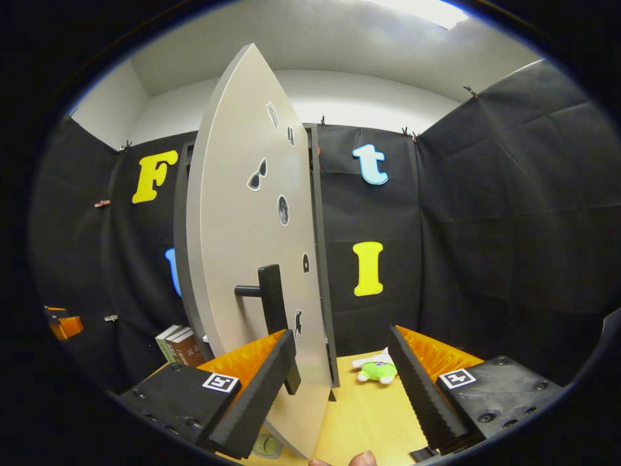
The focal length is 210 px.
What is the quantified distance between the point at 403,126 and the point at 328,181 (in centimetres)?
78.9

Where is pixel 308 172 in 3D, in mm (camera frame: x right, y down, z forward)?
(-6, -167, 486)

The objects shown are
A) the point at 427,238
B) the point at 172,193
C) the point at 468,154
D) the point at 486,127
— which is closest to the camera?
the point at 486,127

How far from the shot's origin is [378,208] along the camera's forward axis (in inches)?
41.43

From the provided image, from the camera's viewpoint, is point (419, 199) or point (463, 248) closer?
point (463, 248)

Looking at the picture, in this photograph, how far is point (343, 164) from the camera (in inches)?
41.05

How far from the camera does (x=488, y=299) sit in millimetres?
575

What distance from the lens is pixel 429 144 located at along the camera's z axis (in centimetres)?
98.2

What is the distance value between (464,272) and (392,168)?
0.762 m

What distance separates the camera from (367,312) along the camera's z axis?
1001 mm

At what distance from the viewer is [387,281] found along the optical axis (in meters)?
1.027

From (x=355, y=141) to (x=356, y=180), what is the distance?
29.4 centimetres

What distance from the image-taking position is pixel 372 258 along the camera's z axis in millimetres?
1026

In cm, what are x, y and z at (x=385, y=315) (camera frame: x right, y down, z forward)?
(40.9, 52.3, 101.3)

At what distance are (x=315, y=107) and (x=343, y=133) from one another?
11.19 inches

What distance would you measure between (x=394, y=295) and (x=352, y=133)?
1089mm

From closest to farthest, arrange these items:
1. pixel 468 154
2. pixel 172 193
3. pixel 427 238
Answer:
pixel 468 154 < pixel 172 193 < pixel 427 238

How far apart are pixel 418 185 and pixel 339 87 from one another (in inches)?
38.31

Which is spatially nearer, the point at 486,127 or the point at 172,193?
the point at 486,127

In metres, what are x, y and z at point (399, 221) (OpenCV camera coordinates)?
(0.488, -0.077, 1.065)

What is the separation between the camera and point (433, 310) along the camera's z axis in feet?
3.056

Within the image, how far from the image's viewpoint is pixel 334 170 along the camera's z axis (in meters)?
1.031
